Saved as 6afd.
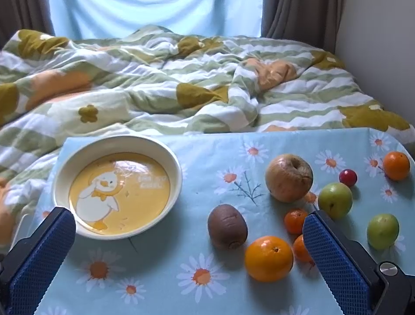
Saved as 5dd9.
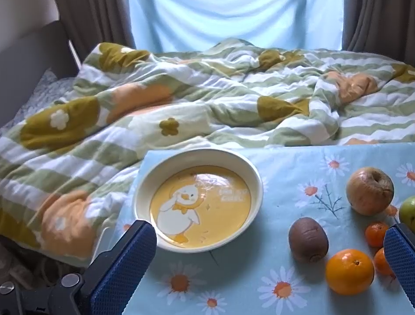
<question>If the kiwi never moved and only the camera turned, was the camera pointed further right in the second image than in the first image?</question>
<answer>no</answer>
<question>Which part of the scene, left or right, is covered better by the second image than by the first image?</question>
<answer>left</answer>
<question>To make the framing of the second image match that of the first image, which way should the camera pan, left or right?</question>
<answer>right</answer>
